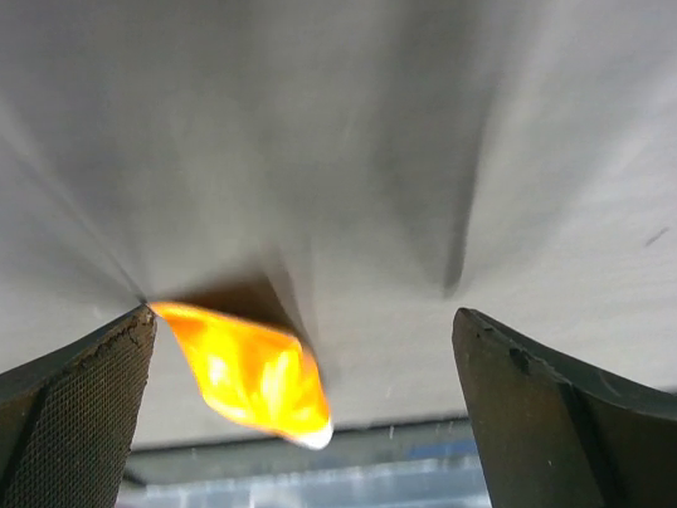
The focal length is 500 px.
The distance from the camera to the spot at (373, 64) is 8.0 centimeters.
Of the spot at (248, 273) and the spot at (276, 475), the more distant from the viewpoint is the spot at (276, 475).
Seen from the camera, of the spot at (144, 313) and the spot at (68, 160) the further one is the spot at (144, 313).
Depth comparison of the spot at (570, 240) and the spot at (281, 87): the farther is the spot at (570, 240).
